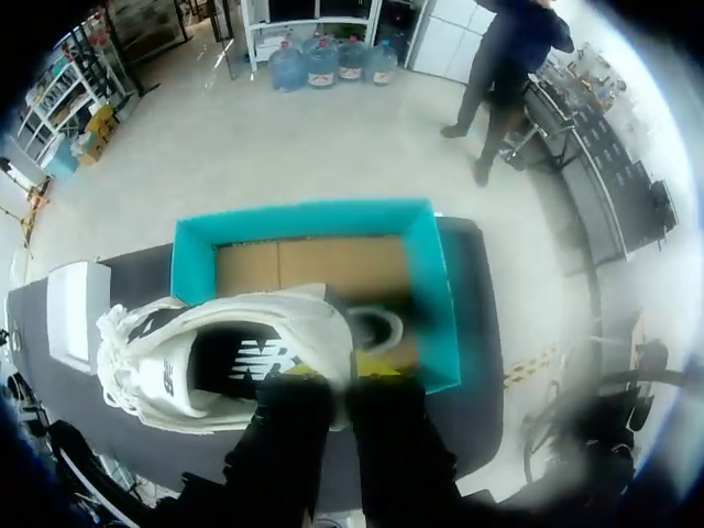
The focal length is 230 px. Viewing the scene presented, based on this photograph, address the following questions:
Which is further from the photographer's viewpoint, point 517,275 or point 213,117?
point 213,117

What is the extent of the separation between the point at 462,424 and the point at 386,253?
1.454 ft

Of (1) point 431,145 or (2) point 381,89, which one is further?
(2) point 381,89

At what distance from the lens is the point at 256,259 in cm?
43.9

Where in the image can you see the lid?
(72, 314)

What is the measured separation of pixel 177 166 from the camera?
1.33m

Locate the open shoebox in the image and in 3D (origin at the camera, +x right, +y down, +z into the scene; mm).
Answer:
[309,220], at (-57, -75, 369)

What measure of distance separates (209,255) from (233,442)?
40.8 centimetres

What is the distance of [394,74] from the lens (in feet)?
5.80

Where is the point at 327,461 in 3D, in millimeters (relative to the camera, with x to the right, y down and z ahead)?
(-37, 413, 363)

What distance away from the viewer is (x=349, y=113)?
1540 millimetres

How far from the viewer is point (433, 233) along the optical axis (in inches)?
13.04

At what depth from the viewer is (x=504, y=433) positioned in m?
1.07

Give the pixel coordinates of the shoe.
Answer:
(221, 356)

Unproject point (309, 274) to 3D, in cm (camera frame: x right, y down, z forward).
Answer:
(-6.7, 1.5, 44.3)

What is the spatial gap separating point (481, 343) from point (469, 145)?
184.7 cm

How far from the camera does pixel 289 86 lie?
1.51m

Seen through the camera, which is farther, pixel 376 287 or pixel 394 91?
pixel 394 91

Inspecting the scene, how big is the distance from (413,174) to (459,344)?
130.8cm

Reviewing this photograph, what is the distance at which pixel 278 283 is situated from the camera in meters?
0.43
